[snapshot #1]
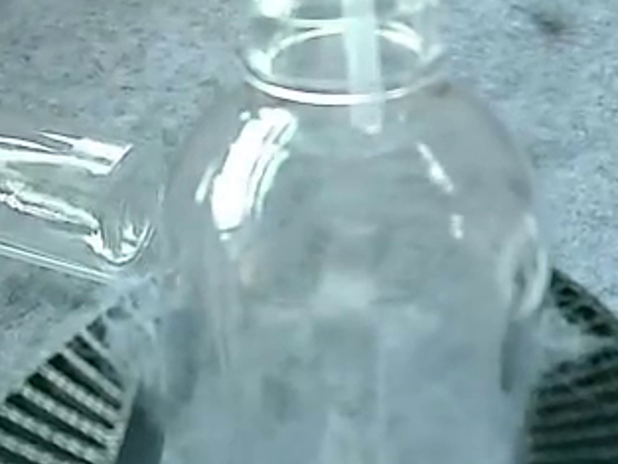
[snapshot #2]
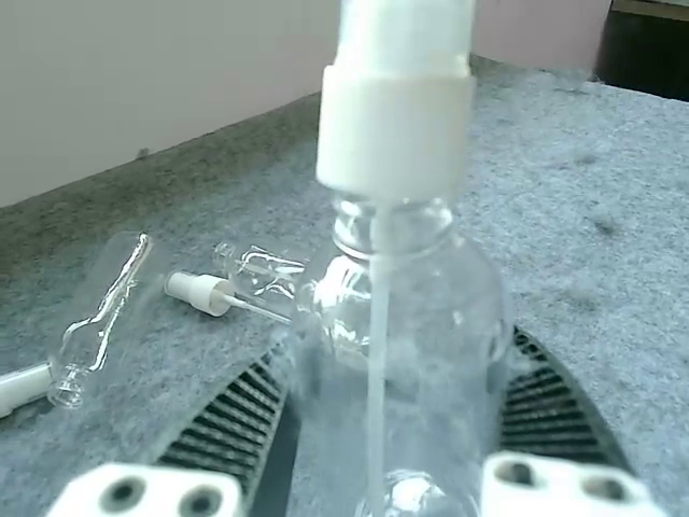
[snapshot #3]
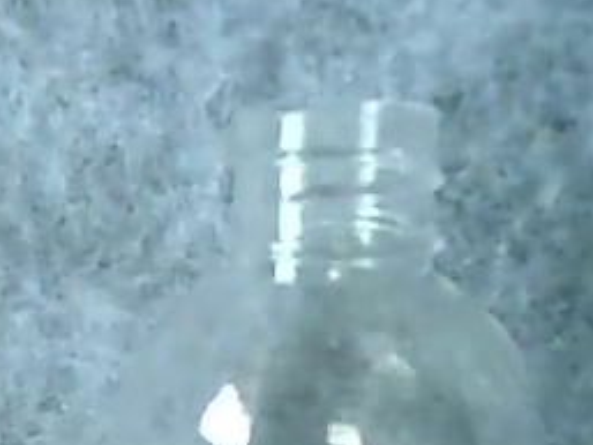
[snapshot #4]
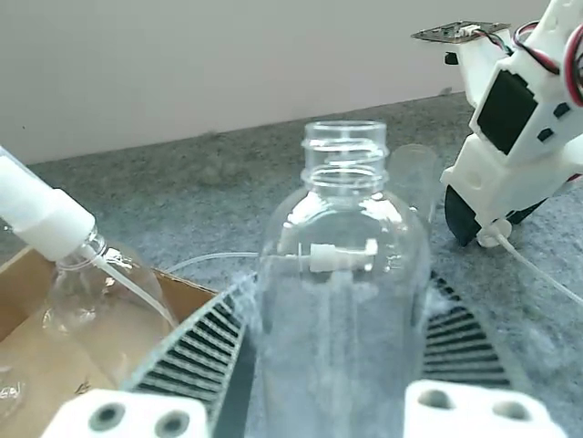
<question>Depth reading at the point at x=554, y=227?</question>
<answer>28.4 cm</answer>
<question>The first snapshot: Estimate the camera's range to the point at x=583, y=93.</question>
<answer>33.5 cm</answer>
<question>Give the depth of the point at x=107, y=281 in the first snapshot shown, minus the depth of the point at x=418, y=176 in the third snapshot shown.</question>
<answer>15.5 cm</answer>
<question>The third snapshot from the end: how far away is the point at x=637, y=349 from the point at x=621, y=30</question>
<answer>105.0 cm</answer>
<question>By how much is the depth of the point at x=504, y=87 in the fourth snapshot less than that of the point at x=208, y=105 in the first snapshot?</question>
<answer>12.8 cm</answer>
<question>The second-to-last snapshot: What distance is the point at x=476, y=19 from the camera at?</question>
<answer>11.2 cm</answer>
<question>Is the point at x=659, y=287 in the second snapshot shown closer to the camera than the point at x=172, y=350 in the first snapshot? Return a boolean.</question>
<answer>False</answer>
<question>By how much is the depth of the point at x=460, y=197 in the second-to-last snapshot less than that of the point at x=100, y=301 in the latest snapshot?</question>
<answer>5.8 cm</answer>
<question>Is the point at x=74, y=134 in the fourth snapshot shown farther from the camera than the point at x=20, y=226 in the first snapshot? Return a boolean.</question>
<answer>True</answer>
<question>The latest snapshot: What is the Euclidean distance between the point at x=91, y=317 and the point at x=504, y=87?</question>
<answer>21.6 cm</answer>
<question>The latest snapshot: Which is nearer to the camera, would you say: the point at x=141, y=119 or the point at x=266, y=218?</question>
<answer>The point at x=266, y=218</answer>
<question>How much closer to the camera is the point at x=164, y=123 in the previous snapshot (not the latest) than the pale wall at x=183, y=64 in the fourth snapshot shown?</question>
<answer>27.8 cm</answer>
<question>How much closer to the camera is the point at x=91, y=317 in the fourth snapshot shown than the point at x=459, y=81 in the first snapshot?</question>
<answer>16.6 cm</answer>
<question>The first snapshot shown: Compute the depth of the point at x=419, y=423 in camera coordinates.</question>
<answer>11.2 cm</answer>
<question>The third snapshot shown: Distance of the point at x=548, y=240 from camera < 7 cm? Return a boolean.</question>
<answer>False</answer>
